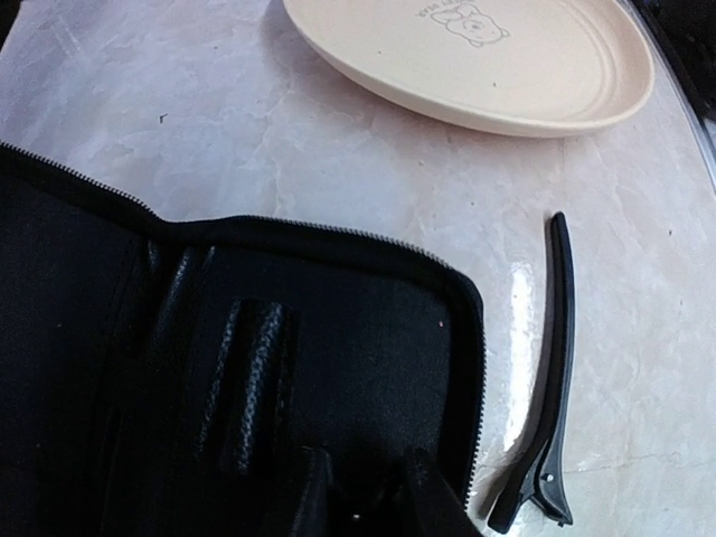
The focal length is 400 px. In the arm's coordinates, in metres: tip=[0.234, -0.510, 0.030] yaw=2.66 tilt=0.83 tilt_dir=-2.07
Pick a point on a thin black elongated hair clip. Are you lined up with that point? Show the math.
Thin black elongated hair clip: pixel (535, 478)
Spot straight below the gripper: (363, 460)
Error right in the picture ≈ 0.053 m
Error up in the picture ≈ -0.011 m
Picture right, in the arm's axes = (cos(yaw), sin(yaw)) = (cos(2.66), sin(2.66)) = (-0.886, 0.463)
Picture up, in the arm's axes = (-sin(yaw), cos(yaw)) = (-0.463, -0.886)
Move = error right × picture right + error up × picture up = 0.053 × (-0.886, 0.463) + (-0.011) × (-0.463, -0.886) = (-0.042, 0.034) m
New position = tip + move = (0.234, -0.510) + (-0.042, 0.034) = (0.192, -0.476) m
Distance to move = √((-0.042)² + 0.034²) = 0.054 m
Lined up (within 0.02 m)? 0.054 ≥ 0.02, so no
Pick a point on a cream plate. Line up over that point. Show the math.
Cream plate: pixel (523, 67)
Spot straight below the gripper: (363, 460)
Error right in the picture ≈ 0.085 m
Error up in the picture ≈ 0.168 m
Picture right, in the arm's axes = (cos(yaw), sin(yaw)) = (cos(2.66), sin(2.66)) = (-0.886, 0.463)
Picture up, in the arm's axes = (-sin(yaw), cos(yaw)) = (-0.463, -0.886)
Move = error right × picture right + error up × picture up = 0.085 × (-0.886, 0.463) + 0.168 × (-0.463, -0.886) = (-0.153, -0.109) m
New position = tip + move = (0.234, -0.510) + (-0.153, -0.109) = (0.081, -0.619) m
Distance to move = √((-0.153)² + (-0.109)²) = 0.188 m
Lined up already (within 0.02 m)? 0.188 ≥ 0.02, so no
